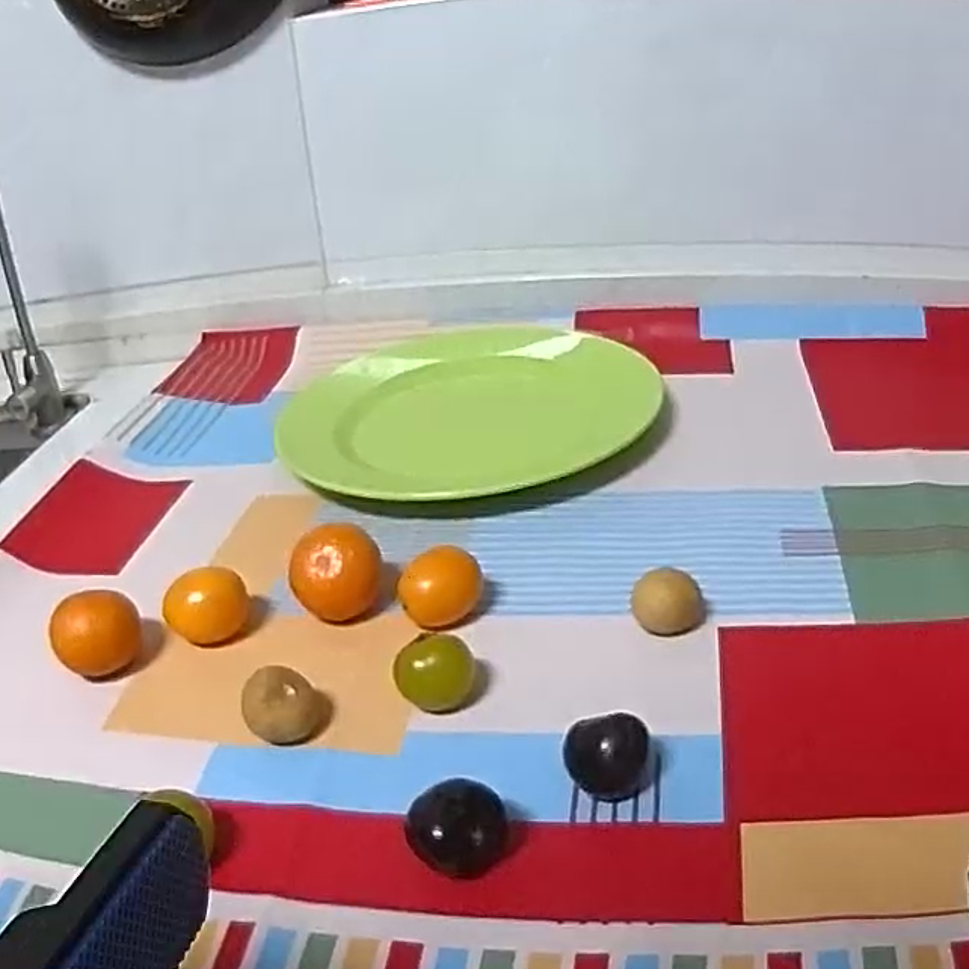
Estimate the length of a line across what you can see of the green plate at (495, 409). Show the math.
True size ≈ 21.9 cm
Edges: (273, 440), (663, 384)
Apparent size = √((663 - 273)² + (440 - 384)²) = 394 px
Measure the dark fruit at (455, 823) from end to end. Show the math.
True size ≈ 2.9 cm
Edges: (427, 788), (489, 865)
Apparent size = √((489 - 427)² + (865 - 788)²) = 99 px
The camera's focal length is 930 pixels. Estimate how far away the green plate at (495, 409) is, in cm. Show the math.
Depth = focal length × true size / apparent size = 930 × 21.9 / 394 = 51.7 cm
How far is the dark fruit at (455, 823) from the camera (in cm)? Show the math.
Depth = focal length × true size / apparent size = 930 × 2.9 / 99 = 27.2 cm
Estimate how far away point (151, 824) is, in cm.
9.7
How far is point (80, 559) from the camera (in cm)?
43.2
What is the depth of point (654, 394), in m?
0.502
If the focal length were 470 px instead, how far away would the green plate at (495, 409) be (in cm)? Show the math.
Depth = focal length × true size / apparent size = 470 × 21.9 / 394 = 26.1 cm
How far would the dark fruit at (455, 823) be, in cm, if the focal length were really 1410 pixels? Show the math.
Depth = focal length × true size / apparent size = 1410 × 2.9 / 99 = 41.3 cm
